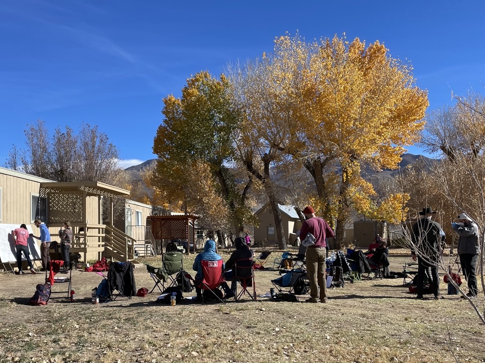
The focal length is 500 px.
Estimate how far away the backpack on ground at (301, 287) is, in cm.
897.7
